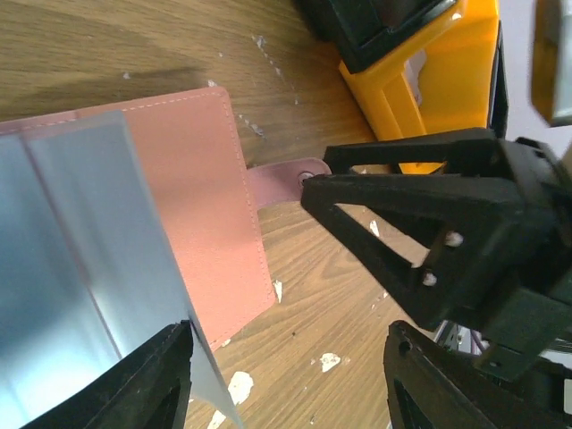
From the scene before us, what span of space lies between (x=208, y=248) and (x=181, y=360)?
0.060 meters

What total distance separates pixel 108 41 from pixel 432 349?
0.446ft

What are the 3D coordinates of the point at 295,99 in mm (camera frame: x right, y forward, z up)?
(6, 207, 70)

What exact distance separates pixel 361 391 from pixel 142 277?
257mm

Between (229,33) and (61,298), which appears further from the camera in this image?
(229,33)

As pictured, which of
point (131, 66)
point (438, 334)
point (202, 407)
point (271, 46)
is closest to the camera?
point (131, 66)

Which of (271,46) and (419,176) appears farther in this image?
(271,46)

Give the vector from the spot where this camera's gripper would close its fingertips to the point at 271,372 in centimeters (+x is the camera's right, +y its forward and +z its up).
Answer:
(-0.8, 10.3, -5.3)

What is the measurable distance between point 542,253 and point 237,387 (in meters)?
0.146

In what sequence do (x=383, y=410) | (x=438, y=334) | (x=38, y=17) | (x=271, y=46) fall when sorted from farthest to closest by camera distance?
(x=438, y=334)
(x=383, y=410)
(x=271, y=46)
(x=38, y=17)

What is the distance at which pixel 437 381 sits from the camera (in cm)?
6.5

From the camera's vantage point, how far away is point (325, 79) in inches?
9.14

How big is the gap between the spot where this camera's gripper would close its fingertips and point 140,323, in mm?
48

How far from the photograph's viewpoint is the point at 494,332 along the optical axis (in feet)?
0.400

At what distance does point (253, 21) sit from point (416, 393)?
0.176 metres

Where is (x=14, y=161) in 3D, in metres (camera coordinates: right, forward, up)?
(-0.076, 0.097, 0.016)

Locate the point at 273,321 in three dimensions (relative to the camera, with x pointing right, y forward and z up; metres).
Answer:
(-0.006, 0.198, -0.058)

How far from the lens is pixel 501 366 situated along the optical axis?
12.8cm

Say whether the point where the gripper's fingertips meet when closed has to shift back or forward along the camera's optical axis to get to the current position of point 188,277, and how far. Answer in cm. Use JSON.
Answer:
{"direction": "forward", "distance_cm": 4.3}

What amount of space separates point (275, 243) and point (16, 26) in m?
0.140

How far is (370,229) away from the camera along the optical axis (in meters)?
0.298

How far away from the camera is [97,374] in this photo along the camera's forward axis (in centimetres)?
11.7

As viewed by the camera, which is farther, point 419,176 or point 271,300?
point 271,300

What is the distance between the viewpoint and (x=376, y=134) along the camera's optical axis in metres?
0.278

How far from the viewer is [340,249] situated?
0.843 feet

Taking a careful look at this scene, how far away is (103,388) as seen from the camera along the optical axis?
0.201 feet

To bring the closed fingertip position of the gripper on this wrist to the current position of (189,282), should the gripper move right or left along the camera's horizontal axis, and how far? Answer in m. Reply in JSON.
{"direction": "left", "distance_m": 0.038}
